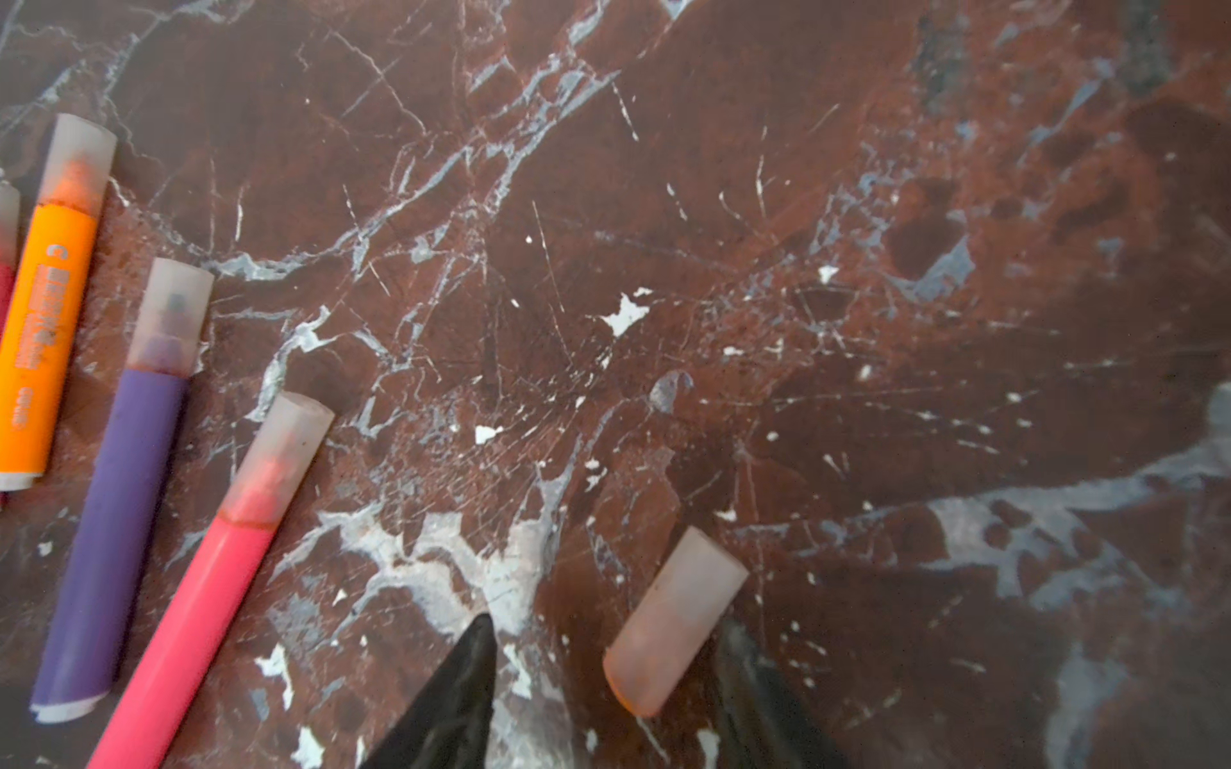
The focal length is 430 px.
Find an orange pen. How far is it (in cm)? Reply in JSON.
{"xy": [92, 156], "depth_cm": 17.2}
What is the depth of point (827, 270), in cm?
10.9
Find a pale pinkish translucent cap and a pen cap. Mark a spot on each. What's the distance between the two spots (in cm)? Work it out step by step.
Pale pinkish translucent cap: at (699, 580), depth ≈ 10.4 cm
Pen cap: at (177, 289), depth ≈ 14.5 cm
Difference across the image ≈ 18.1 cm
Depth difference = 14.5 - 10.4 = 4.1 cm
Distance = sqrt(difference across the image^2 + depth difference^2) = sqrt(18.1^2 + 4.1^2) = 18.6 cm
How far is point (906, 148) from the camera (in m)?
0.109
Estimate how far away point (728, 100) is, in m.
0.122
